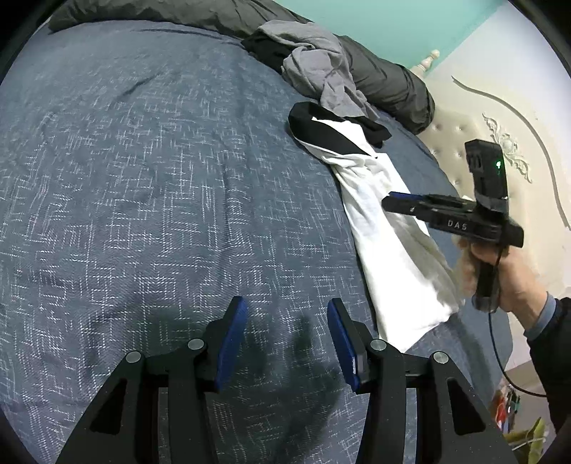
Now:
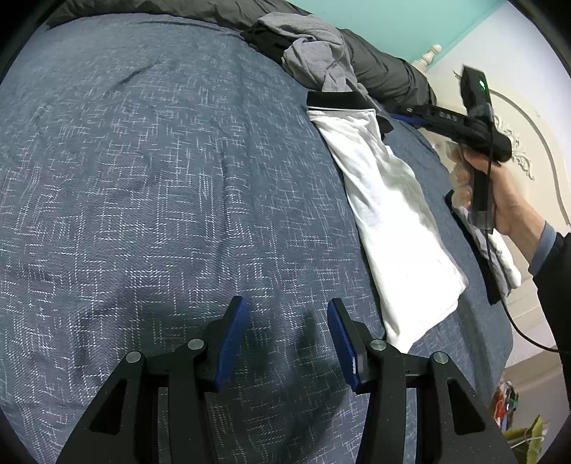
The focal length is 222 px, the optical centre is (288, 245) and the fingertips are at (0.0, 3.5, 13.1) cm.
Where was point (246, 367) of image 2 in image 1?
[246, 368]
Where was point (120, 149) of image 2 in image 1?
[126, 161]
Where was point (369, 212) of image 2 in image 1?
[365, 223]
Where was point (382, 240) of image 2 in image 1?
[377, 249]
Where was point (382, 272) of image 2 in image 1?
[375, 281]
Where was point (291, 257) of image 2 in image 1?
[288, 265]
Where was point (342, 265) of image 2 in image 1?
[338, 272]
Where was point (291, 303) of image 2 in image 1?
[289, 308]
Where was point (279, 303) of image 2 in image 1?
[277, 308]
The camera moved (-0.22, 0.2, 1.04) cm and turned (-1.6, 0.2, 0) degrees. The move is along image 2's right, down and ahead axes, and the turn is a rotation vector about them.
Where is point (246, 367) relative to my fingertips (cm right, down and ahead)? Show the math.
In image 1: (246, 368)
Lens distortion: too large to triangulate
Depth by eye ≈ 11.7 cm
Right of the camera ≈ -2.5 cm
Down from the camera ≈ 7.3 cm
From the fingertips = (right, down, depth) - fingertips = (-2.5, 7.3, 11.7) - (0.0, 3.5, 13.1) = (-2.5, 3.8, -1.4) cm
Between the fingers? no
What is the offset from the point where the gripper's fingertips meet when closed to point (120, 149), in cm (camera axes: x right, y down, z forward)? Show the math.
In image 1: (126, 161)
Lens distortion: too large to triangulate
Depth by eye ≈ 11.8 cm
Right of the camera ≈ -12.5 cm
Down from the camera ≈ -7.2 cm
From the fingertips = (right, down, depth) - fingertips = (-12.5, -7.2, 11.8) - (0.0, 3.5, 13.1) = (-12.5, -10.7, -1.3) cm
Between the fingers? no
